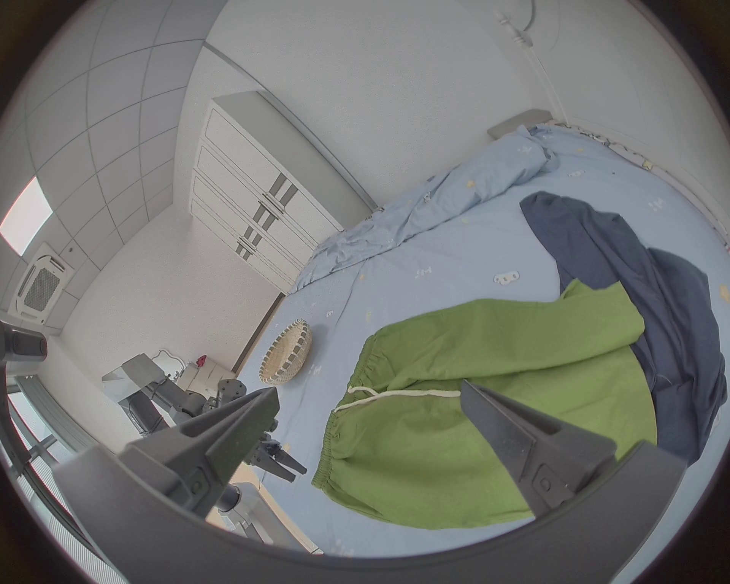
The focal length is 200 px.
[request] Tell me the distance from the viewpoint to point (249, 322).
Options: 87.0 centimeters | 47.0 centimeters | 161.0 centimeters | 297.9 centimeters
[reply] 297.9 centimeters
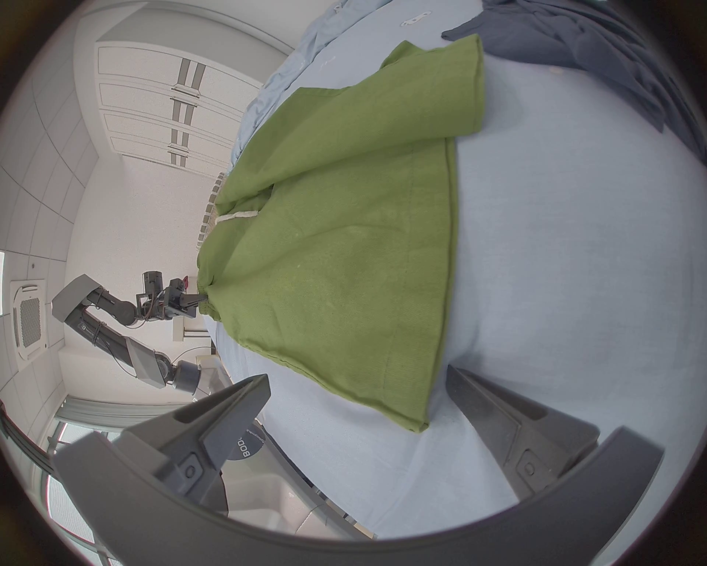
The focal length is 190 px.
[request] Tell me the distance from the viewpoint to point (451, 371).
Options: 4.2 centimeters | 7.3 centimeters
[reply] 7.3 centimeters
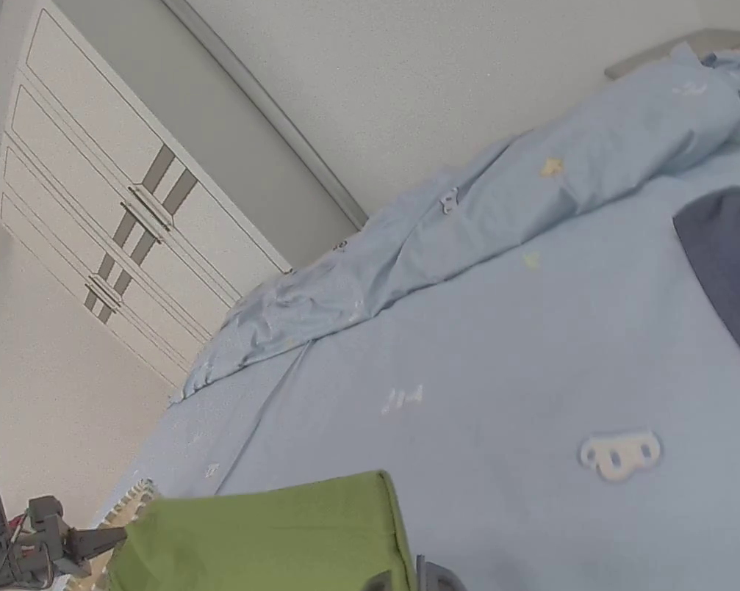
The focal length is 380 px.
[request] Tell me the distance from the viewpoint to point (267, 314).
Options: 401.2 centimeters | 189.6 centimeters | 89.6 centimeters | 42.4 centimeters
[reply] 89.6 centimeters
